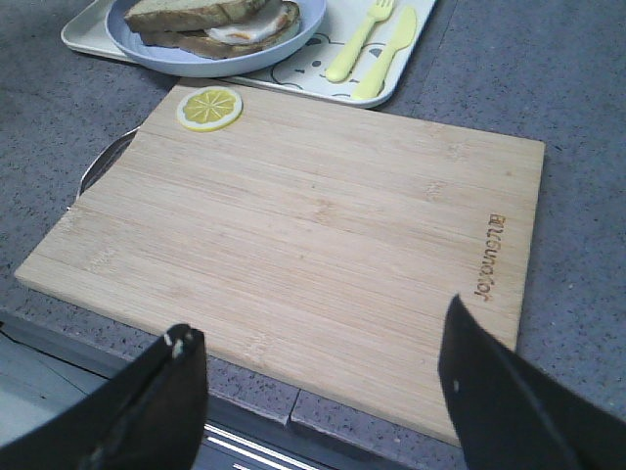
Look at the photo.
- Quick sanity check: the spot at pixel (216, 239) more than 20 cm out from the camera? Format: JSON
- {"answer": true}
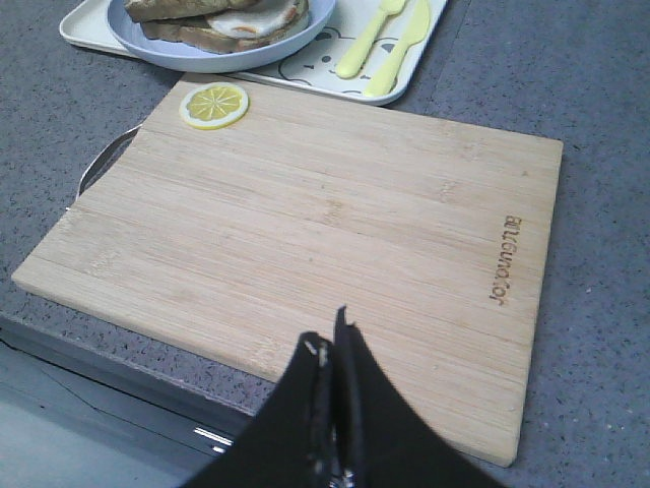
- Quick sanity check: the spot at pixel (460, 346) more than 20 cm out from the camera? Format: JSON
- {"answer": true}
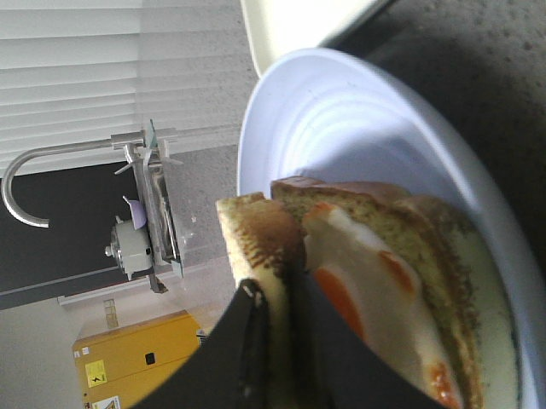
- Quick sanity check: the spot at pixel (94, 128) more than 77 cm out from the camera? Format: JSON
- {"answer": true}
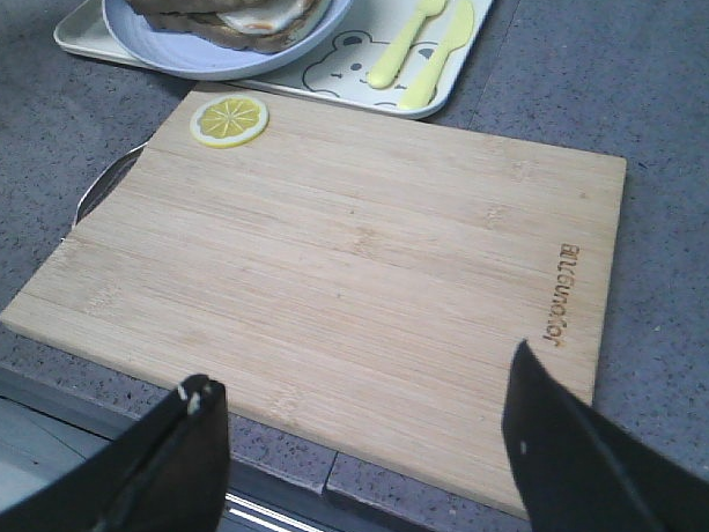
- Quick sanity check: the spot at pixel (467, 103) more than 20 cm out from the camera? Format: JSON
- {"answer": true}
